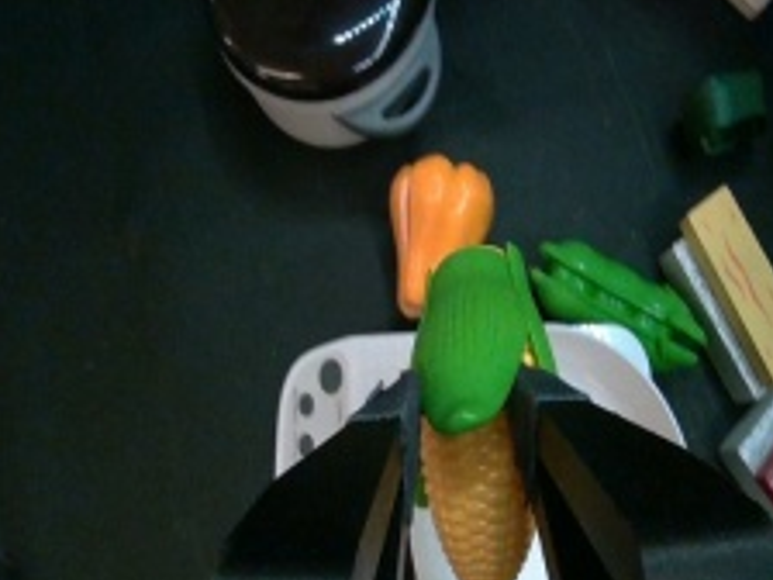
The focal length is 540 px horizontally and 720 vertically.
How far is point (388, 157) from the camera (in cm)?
31.9
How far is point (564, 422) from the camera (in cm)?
10.8
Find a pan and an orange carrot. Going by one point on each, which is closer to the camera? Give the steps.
Pan: at (322, 18), depth ≈ 24.6 cm
Orange carrot: at (433, 219), depth ≈ 27.1 cm
Compare the depths: 24.6 < 27.1
Answer: pan
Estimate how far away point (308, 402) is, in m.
0.28
